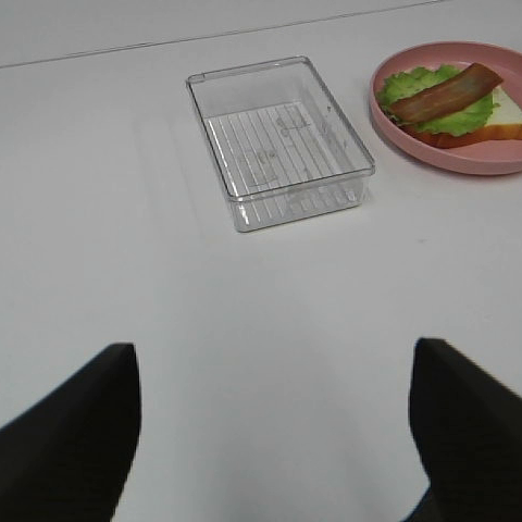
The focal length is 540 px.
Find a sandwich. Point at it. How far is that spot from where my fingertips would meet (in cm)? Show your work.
Where the fingertips would meet: at (272, 378), depth: about 12.1 cm
Sandwich: at (447, 108), depth: about 54.2 cm
Ahead = object depth - fingertip depth = 54.2 - 12.1 = 42.1 cm
Right of the fingertips: about 17.5 cm
Down from the fingertips: about -16.1 cm
Total distance = sqrt(ahead^2 + right^2 + down^2) = sqrt(42.1^2 + 17.5^2 + (-16.1)^2) = 48.4 cm
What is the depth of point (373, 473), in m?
0.344
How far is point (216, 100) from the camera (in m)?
0.578
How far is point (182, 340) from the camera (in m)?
0.407
